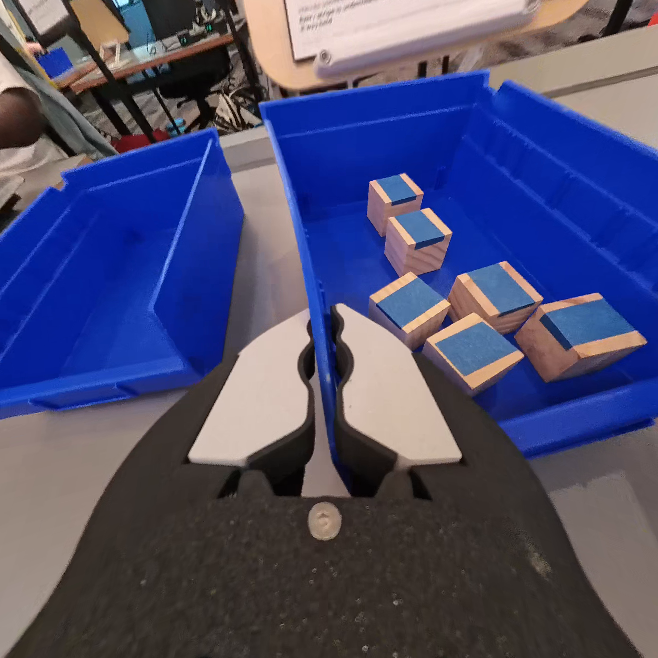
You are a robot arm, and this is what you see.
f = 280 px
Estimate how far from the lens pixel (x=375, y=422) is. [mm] 71 mm
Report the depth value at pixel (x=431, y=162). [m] 0.295 m
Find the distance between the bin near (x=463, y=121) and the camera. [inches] 10.6 in
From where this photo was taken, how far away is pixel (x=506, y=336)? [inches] 8.0 in
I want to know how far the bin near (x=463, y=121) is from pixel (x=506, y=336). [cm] 21.9 cm
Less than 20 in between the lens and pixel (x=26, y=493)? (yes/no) Yes
